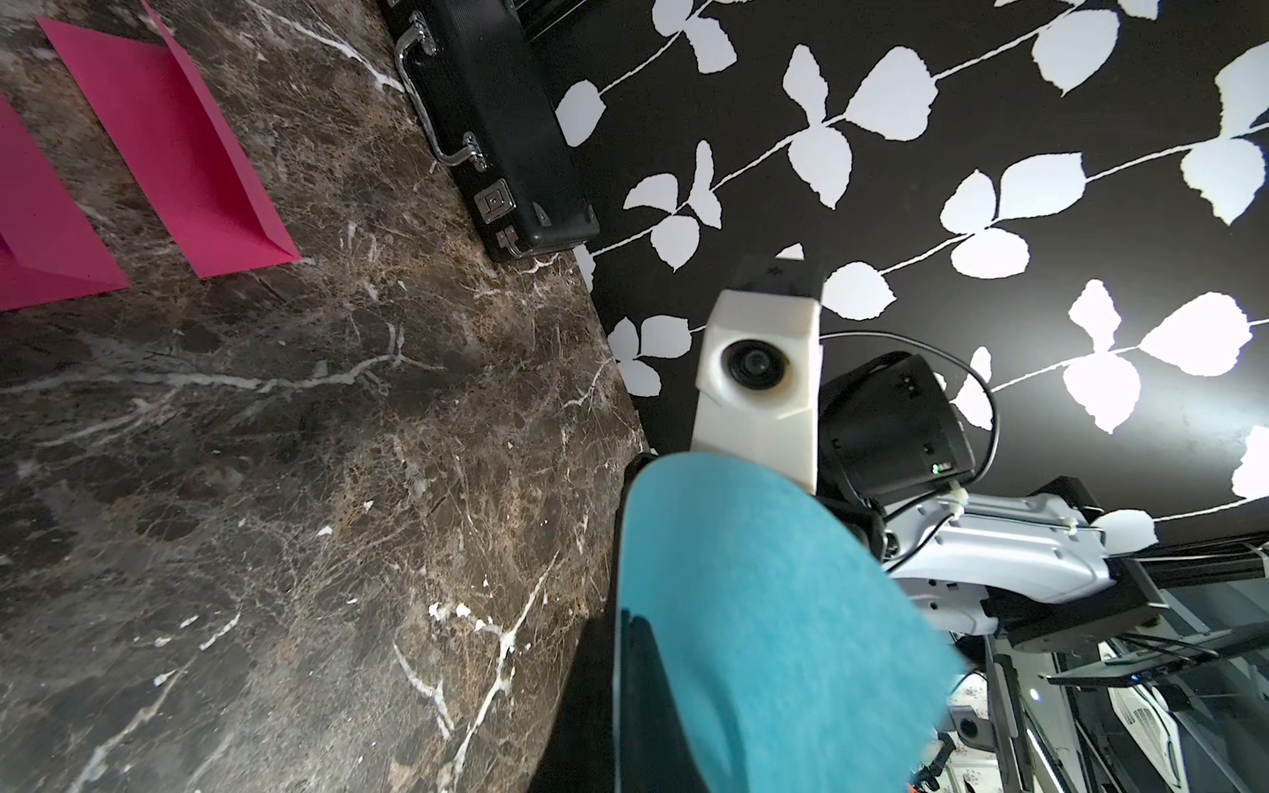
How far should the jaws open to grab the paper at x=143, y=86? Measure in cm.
5.6 cm
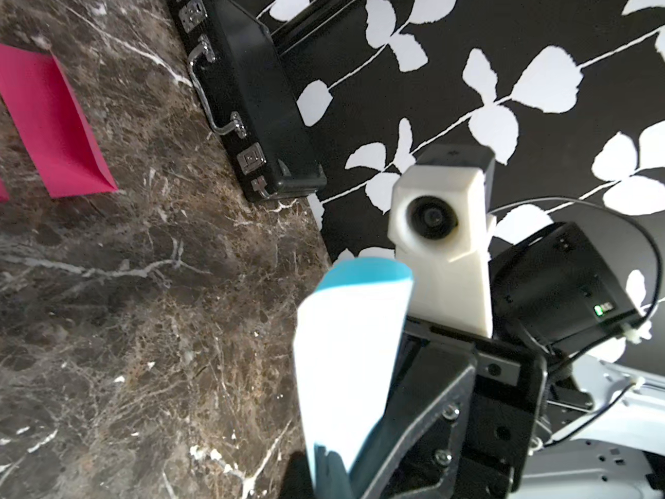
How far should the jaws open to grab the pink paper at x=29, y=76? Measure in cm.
5.5 cm
